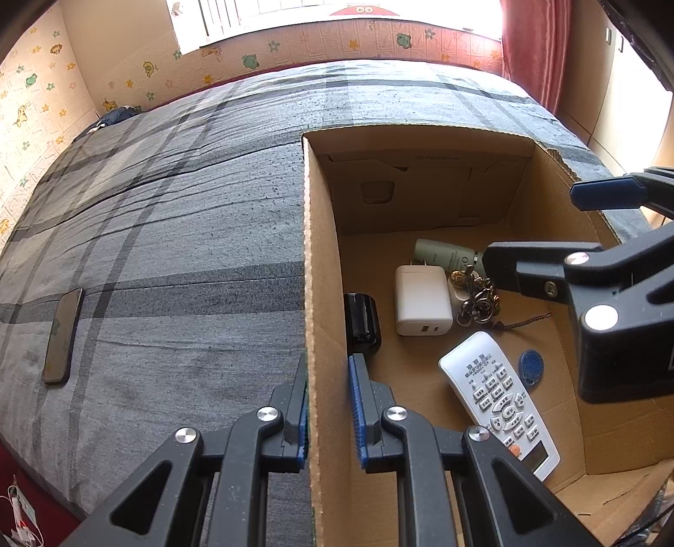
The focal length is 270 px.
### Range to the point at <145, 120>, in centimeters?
around 65.0 cm

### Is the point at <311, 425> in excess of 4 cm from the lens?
yes

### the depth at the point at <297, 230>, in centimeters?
around 28.0 cm

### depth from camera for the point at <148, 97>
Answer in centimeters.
around 92.8 cm

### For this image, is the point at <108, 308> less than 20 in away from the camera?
yes

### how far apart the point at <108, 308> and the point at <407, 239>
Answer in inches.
around 14.2 in

